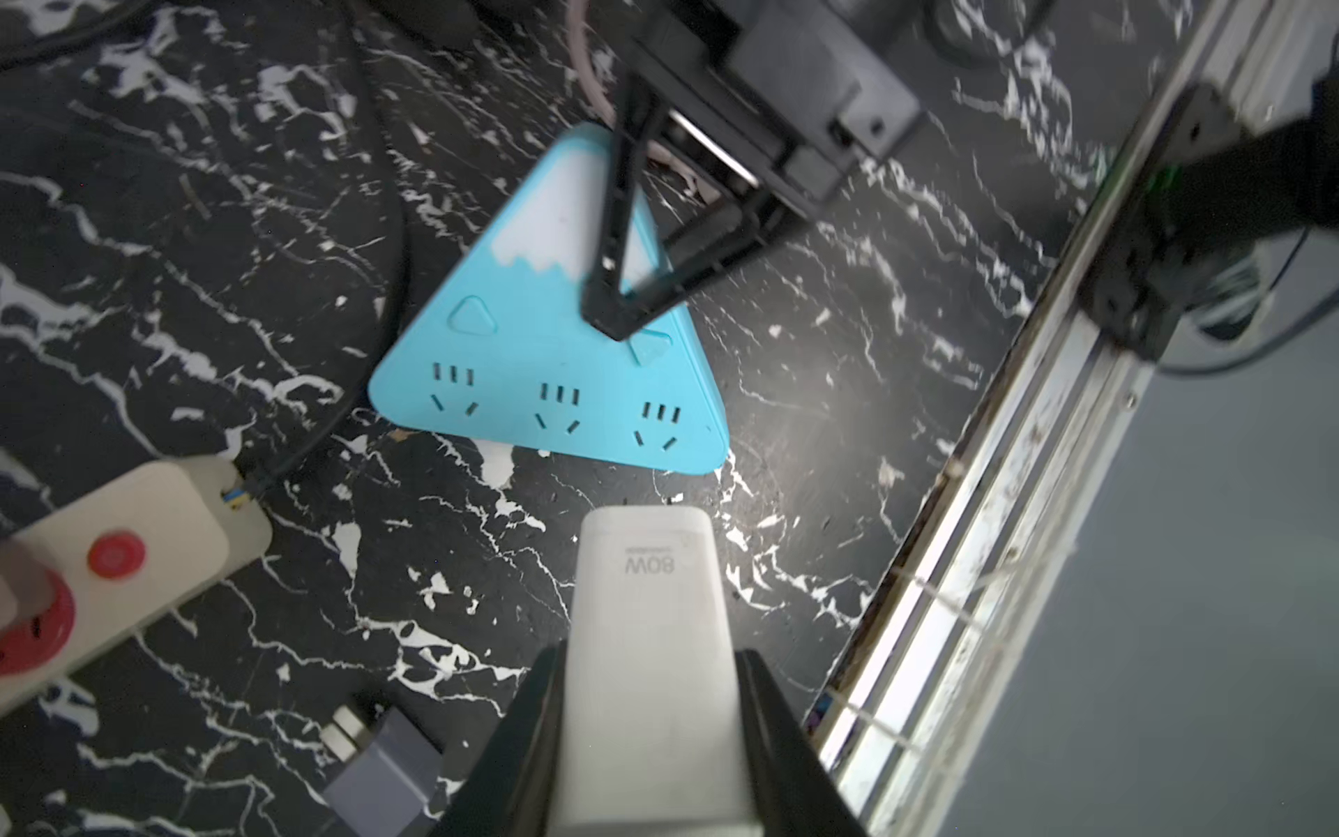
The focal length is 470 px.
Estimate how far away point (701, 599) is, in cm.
8.5
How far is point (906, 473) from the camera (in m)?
0.27
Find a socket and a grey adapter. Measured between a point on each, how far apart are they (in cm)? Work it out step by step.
Socket: at (536, 363), depth ≈ 18.1 cm
Grey adapter: at (390, 768), depth ≈ 18.6 cm
Offset in the image plane ≈ 16.2 cm
Depth offset = 18.6 − 18.1 = 0.5 cm
Straight-line distance = √(offset in the image plane² + depth offset²) = √(16.2² + 0.5²) = 16.2 cm
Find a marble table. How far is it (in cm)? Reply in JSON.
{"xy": [870, 217], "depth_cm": 27.4}
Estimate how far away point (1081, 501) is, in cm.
29.7
